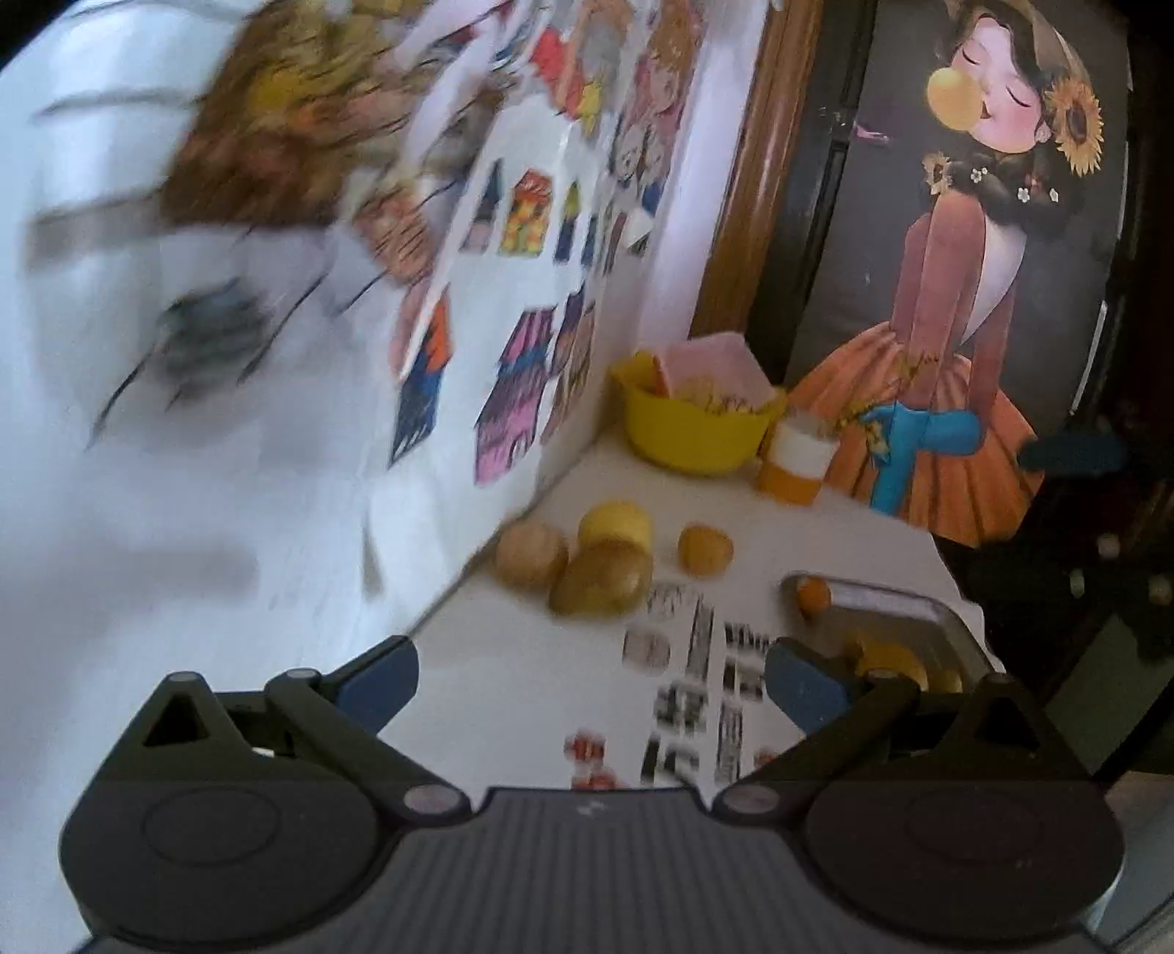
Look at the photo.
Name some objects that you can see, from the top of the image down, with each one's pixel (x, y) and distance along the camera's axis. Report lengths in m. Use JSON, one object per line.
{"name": "pink plastic container", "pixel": [725, 359], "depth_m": 0.630}
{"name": "yellow plastic basket", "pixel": [675, 434], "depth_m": 0.589}
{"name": "orange and white cup", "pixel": [801, 448], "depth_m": 0.594}
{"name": "yellow fruit", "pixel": [621, 520], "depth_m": 0.404}
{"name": "brown potato", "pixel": [704, 550], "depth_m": 0.435}
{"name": "brown potato", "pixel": [530, 555], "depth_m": 0.356}
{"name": "brown potato", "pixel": [610, 577], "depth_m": 0.346}
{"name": "yellow fruit", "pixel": [813, 594], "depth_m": 0.427}
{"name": "metal tray", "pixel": [925, 625], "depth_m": 0.443}
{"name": "yellow fruit", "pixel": [875, 657], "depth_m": 0.326}
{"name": "yellow fruit", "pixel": [949, 681], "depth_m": 0.340}

